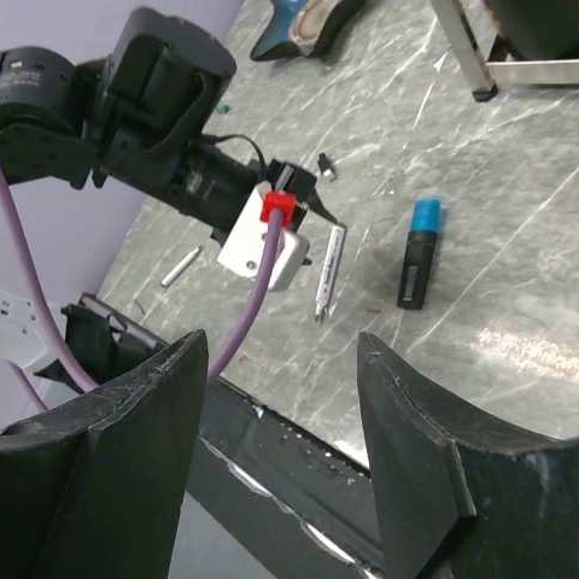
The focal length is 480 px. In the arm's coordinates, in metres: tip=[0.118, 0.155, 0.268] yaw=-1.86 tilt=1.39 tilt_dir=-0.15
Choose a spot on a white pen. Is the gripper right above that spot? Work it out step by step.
White pen: pixel (339, 232)
Where the gripper would land: (523, 445)
Offset right in the picture ≈ -0.144 m
Offset up in the picture ≈ 0.237 m
Picture right, in the arm's axes = (cos(yaw), sin(yaw)) = (cos(-1.86), sin(-1.86)) = (-0.285, -0.958)
Picture up, in the arm's axes = (-sin(yaw), cos(yaw)) = (0.958, -0.285)
Move = offset right * picture right + offset up * picture up = -0.144 * (-0.285, -0.958) + 0.237 * (0.958, -0.285) = (0.268, 0.070) m
Goal = tip + move = (0.118, 0.155) + (0.268, 0.070) = (0.386, 0.225) m
Distance to move = sqrt(0.268^2 + 0.070^2) = 0.277 m
Lined up (within 0.02 m)? 0.277 >= 0.02, so no
